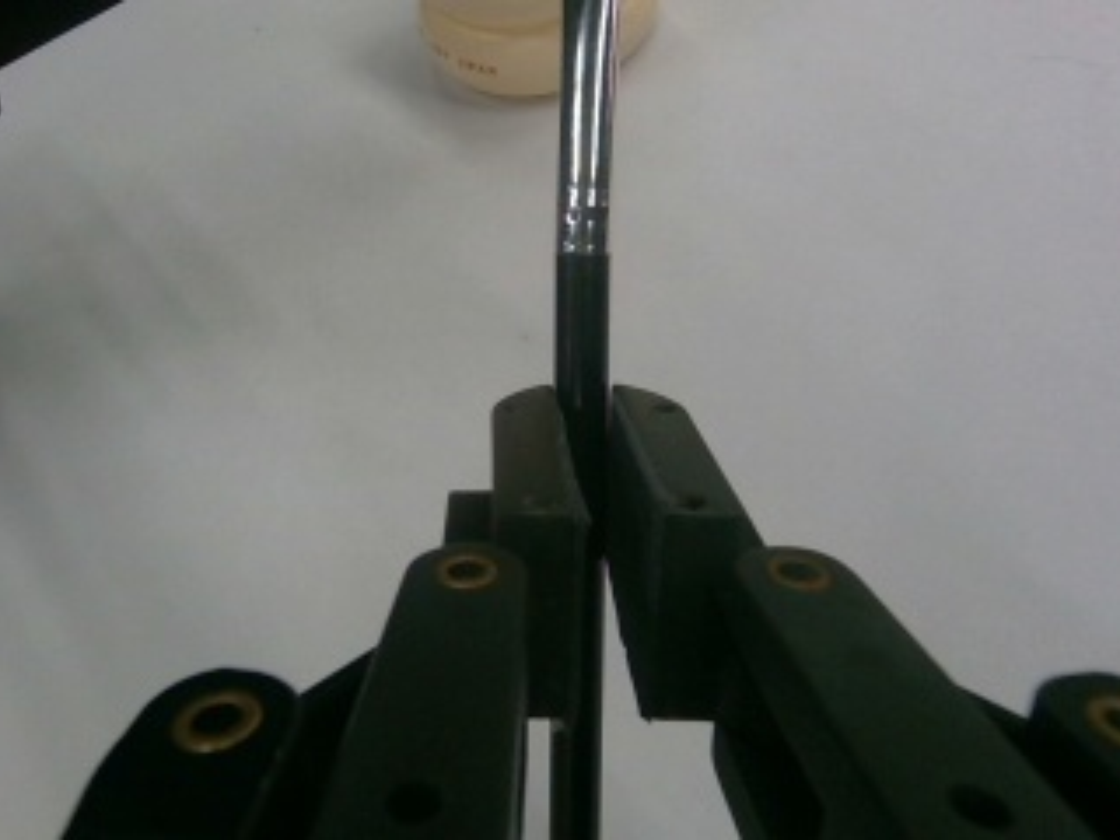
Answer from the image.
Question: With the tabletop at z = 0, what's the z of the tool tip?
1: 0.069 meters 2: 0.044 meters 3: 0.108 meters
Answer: 3: 0.108 meters

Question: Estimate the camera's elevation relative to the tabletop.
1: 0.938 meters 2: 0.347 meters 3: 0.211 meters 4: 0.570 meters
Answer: 3: 0.211 meters

